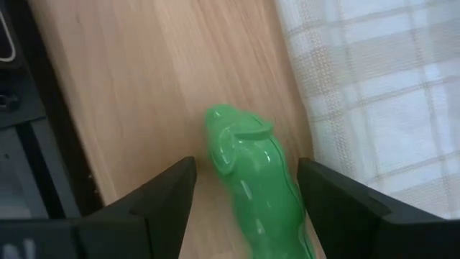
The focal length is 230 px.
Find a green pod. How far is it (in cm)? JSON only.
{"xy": [246, 154], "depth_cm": 9.5}
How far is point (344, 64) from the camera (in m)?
0.105
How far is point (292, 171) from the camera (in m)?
0.115
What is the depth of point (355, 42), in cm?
10.9
